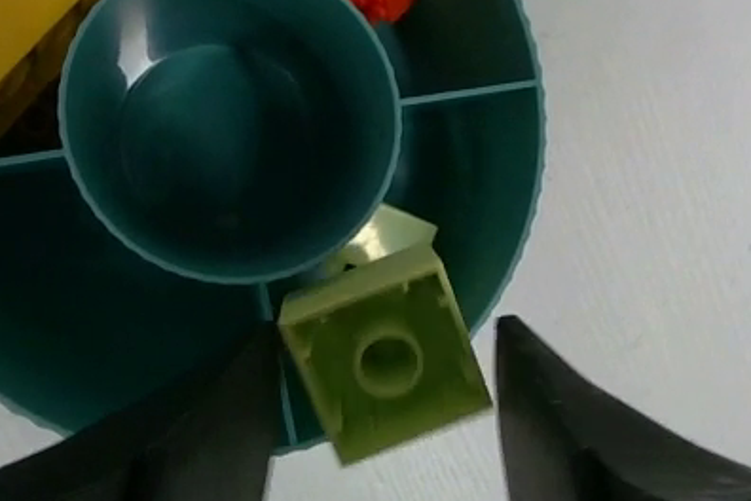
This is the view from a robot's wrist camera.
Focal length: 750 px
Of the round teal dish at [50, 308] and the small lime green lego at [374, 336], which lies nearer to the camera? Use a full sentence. In the depth comparison of the round teal dish at [50, 308] and the small lime green lego at [374, 336], the closer one is the small lime green lego.
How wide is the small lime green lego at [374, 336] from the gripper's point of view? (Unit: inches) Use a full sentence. Side to side, the width of the small lime green lego at [374, 336] is about 1.2 in.
